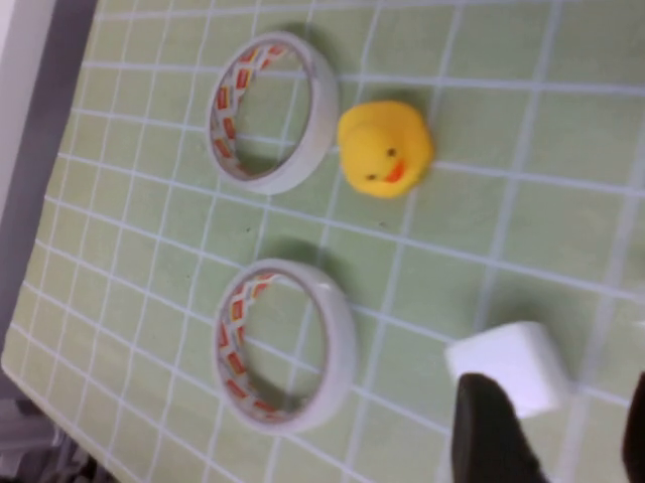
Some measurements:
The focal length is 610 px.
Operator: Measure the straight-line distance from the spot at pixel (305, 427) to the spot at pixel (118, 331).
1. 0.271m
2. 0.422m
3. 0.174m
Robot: 3
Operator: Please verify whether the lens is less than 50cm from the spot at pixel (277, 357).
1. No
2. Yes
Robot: 2
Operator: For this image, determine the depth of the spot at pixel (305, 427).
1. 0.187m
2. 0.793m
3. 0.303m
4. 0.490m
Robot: 3
